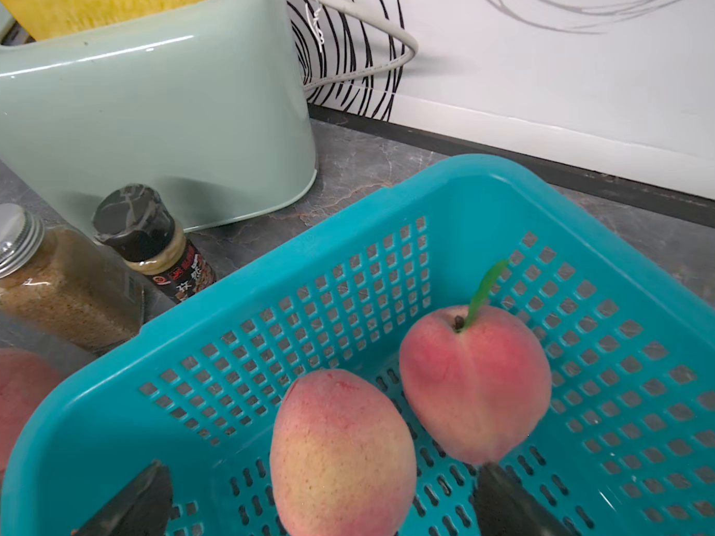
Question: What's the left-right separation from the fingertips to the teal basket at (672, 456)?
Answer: 15.2 centimeters right

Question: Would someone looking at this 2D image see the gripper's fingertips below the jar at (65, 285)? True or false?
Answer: true

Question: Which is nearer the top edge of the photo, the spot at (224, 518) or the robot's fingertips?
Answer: the robot's fingertips

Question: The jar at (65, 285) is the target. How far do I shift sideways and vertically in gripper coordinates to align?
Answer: 16.1 centimeters left; 2.8 centimeters down

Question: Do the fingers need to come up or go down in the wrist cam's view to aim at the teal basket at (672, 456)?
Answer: down

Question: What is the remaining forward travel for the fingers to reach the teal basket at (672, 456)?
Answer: 3.6 centimeters

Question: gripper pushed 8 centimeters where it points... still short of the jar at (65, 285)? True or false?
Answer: true

